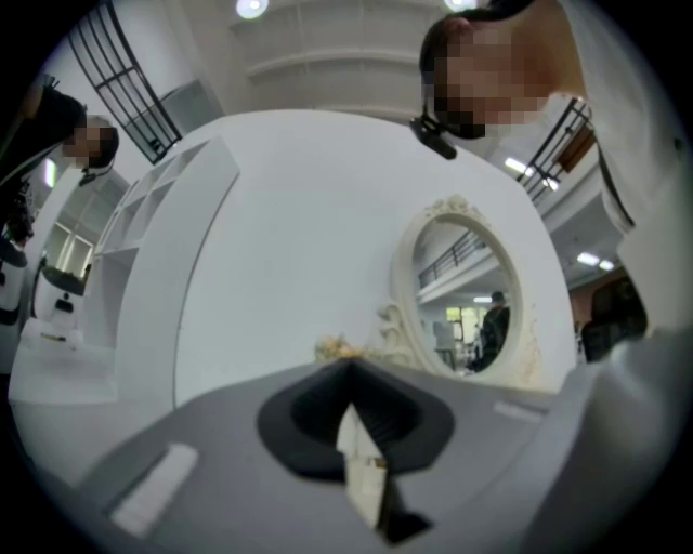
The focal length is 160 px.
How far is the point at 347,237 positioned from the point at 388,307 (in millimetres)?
275

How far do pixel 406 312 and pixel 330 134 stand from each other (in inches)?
44.31

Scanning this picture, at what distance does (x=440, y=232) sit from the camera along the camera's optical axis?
55.8 centimetres

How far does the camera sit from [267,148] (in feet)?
2.67

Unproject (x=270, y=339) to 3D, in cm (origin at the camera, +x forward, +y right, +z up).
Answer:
(43.9, -23.1, -18.4)

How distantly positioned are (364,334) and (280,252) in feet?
1.26

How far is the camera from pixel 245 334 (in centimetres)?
44.5

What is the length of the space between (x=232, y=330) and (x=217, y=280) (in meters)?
0.20

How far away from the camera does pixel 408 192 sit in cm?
63.3

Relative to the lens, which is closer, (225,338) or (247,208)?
(225,338)

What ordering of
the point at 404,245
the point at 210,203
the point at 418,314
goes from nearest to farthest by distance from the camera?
the point at 418,314 → the point at 404,245 → the point at 210,203

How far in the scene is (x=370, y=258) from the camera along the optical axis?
0.52m

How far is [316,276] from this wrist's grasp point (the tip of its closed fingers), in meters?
0.41

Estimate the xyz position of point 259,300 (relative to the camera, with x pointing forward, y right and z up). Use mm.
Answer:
(481, -284, -73)

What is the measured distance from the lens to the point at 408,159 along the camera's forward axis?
2.398 feet

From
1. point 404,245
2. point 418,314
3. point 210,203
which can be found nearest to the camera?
point 418,314

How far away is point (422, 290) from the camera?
18.52 inches

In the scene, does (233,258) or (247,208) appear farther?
(247,208)

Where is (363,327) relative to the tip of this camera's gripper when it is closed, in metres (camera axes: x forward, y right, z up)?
(0.333, 0.034, -0.087)

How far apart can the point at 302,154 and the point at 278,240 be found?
0.59 m

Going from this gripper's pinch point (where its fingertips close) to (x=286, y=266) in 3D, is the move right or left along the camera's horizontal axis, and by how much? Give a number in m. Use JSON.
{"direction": "left", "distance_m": 0.211}

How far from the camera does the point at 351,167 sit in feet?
2.28

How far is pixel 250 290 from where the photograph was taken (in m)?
0.49

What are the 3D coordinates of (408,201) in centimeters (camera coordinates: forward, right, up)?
(61.0, 24.8, 31.1)

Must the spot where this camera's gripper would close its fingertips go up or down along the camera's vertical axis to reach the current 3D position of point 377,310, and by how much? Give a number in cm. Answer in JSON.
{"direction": "down", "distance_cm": 4.0}

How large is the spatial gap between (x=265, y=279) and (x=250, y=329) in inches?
6.56

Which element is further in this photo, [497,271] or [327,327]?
[497,271]
